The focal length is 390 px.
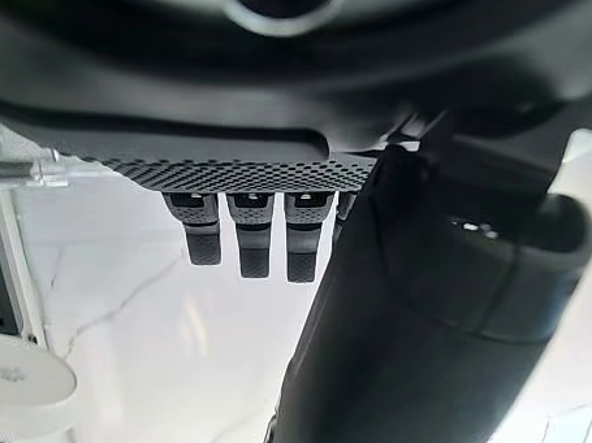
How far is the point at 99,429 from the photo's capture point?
0.753m

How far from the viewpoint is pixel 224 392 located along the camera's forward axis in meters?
0.870

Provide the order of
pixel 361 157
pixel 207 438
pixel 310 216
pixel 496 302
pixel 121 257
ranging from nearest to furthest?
1. pixel 496 302
2. pixel 361 157
3. pixel 310 216
4. pixel 121 257
5. pixel 207 438

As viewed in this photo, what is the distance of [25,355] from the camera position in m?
0.435

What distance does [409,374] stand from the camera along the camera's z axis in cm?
5.8

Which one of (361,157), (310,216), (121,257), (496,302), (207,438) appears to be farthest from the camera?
(207,438)

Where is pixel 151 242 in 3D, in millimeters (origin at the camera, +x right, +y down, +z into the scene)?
(-269, 39, 715)

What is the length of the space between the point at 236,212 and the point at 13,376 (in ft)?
1.336

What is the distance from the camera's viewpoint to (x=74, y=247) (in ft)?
2.154

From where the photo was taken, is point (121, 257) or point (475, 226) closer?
point (475, 226)

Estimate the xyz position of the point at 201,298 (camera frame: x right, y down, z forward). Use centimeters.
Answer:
(-19.7, 15.8, 78.7)

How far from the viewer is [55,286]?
655 millimetres

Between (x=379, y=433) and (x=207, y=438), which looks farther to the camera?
(x=207, y=438)

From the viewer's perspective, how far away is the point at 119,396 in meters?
0.756

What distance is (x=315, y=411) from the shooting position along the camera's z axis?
6.5 cm

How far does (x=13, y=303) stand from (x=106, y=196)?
0.736 ft

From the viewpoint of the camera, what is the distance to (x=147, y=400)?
31.02 inches

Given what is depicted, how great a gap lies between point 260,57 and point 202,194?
0.083 m

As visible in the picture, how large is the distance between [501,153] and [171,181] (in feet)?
0.262

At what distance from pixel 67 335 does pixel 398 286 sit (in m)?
0.787

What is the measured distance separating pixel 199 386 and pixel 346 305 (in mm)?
882

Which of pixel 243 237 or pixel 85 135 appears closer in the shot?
pixel 85 135

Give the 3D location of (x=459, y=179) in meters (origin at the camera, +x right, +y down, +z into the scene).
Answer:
(0.022, -0.006, 0.056)
